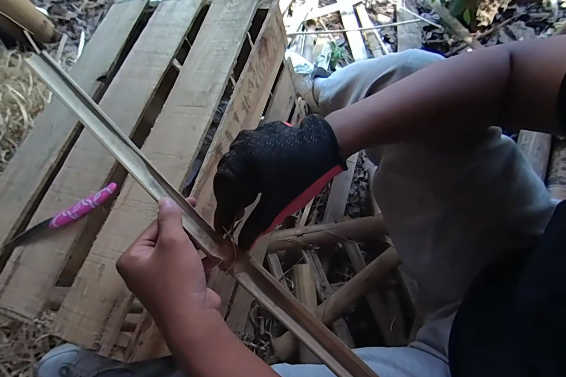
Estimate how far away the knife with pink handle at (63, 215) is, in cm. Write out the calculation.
Endpoints: (6, 247), (117, 185)
Physical span ≈ 17.8 cm
Apparent span = √((117 − 6)² + (247 − 185)²) = 127 px
Focal length ≈ 290 px
Depth = focal length × physical span / apparent span = 290 × 17.8 / 127 = 40.6 cm
